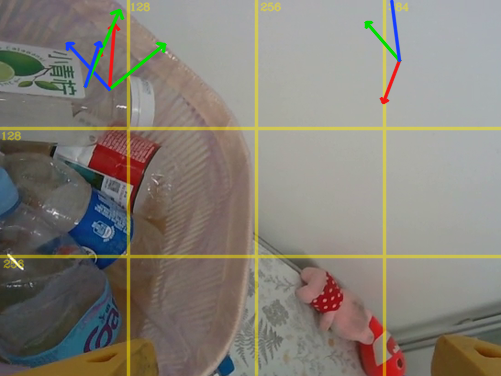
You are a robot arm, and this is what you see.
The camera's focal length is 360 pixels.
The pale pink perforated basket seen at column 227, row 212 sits 21 centimetres from the gripper's fingertips.
